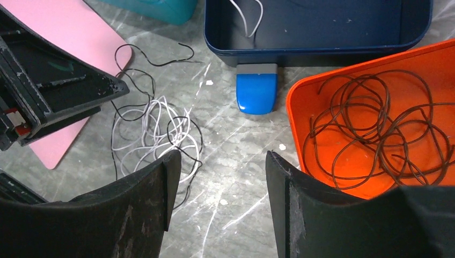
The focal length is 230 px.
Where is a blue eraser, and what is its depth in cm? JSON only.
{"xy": [256, 83], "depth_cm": 24.1}
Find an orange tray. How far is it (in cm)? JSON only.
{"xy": [428, 61], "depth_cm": 22.0}
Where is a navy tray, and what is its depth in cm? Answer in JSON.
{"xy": [315, 32], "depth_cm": 24.4}
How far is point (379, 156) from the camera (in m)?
0.233
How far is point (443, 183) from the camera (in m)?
0.220
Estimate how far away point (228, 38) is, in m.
0.264
